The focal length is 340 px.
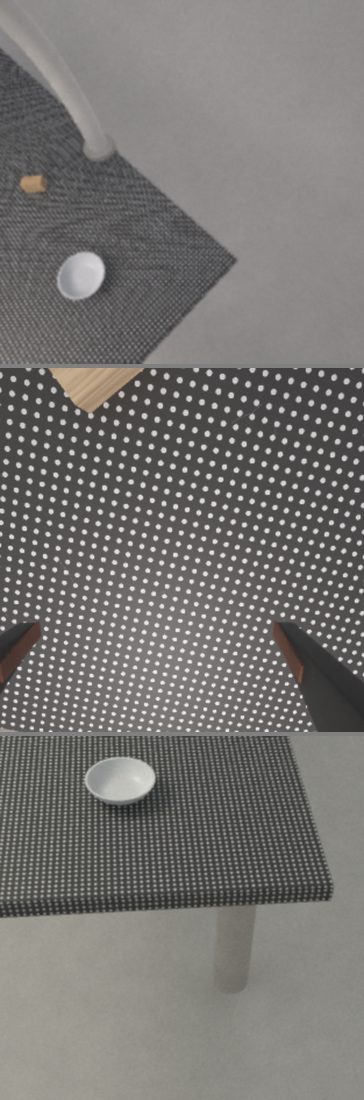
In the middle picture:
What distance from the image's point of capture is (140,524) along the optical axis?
24.4 cm

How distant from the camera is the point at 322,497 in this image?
0.241 m

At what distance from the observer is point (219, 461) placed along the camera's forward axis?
23.5 centimetres

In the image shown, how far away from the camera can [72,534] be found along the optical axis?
0.246 metres

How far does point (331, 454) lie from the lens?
0.234 m

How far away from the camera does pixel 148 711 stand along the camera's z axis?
28.2 cm

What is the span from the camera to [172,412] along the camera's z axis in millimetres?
228

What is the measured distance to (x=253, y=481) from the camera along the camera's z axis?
0.238 metres
